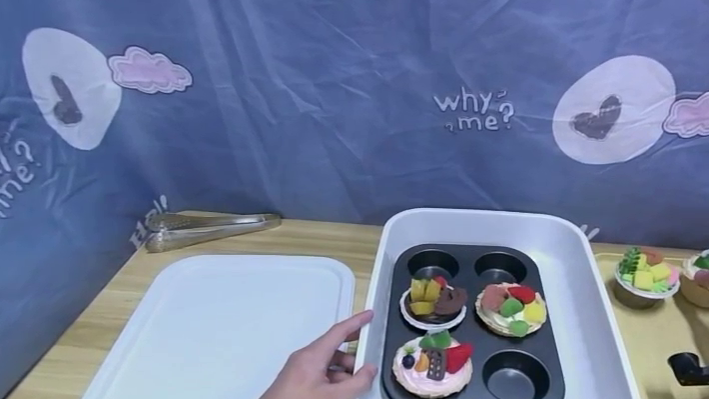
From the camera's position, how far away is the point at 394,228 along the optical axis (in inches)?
22.82

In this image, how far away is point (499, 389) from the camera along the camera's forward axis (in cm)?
41.3

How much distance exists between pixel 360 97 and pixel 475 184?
0.619ft

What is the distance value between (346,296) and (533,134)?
304 mm

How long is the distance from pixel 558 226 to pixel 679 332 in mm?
193

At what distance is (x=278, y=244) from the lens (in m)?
0.655

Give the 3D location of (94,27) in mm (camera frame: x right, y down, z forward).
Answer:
(-262, -191, 547)

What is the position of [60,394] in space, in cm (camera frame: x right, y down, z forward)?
(-29.0, 21.5, 47.3)

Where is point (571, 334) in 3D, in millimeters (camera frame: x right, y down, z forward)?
(244, 168, 482)

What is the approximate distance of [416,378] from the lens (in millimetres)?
406

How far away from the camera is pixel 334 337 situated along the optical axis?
403mm

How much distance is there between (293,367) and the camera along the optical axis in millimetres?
383

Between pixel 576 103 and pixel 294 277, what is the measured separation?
395 mm

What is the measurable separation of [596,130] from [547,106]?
67mm

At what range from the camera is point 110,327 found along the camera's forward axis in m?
0.546

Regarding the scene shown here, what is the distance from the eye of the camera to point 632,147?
499 millimetres

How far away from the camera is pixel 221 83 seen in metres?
0.567

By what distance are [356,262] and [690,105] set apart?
43.3 cm
